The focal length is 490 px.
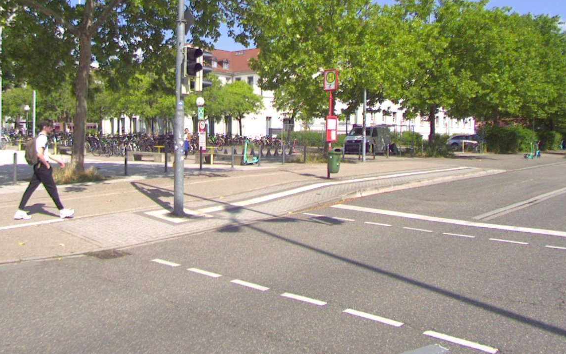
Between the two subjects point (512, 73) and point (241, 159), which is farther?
point (512, 73)

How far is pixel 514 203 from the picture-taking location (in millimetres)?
12953

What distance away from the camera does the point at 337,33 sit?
805 inches

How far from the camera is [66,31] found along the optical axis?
13.7 metres

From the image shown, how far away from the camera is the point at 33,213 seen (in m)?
8.63

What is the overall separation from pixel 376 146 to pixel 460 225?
26.3 metres

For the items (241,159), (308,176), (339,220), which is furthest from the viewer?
(241,159)

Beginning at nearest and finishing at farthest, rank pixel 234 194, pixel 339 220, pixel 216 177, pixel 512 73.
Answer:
pixel 339 220 → pixel 234 194 → pixel 216 177 → pixel 512 73

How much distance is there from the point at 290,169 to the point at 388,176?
10.3ft

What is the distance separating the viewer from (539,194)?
15.0m

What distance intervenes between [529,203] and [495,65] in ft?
69.2

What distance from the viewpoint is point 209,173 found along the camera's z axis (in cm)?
1494

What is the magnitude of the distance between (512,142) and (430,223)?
1667 inches

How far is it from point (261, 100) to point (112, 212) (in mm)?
38259

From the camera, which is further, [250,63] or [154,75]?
[250,63]

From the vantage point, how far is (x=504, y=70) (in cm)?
3106

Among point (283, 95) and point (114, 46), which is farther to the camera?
point (283, 95)

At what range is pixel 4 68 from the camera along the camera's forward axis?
1393 centimetres

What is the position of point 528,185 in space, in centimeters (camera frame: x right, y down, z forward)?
(772, 19, 1745)

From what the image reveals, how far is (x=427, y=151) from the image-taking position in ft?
112

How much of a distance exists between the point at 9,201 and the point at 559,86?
135 feet

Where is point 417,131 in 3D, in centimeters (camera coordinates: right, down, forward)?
(1603, -553, 6362)

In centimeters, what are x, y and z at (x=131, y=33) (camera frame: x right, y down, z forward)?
(-502, -460, 1563)
